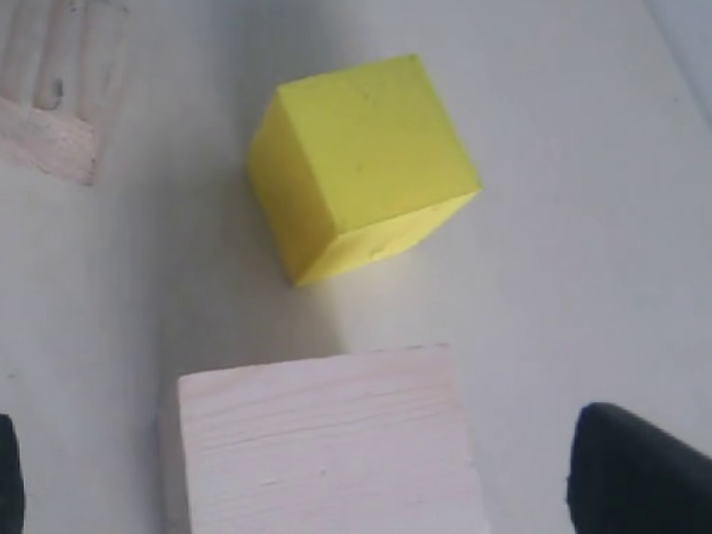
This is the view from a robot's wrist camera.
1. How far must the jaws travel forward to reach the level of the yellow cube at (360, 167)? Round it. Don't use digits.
five inches
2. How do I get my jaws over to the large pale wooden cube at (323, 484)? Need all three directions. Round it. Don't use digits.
zero inches right, then two inches down, then two inches forward
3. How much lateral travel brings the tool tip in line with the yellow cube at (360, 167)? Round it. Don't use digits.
one inch right
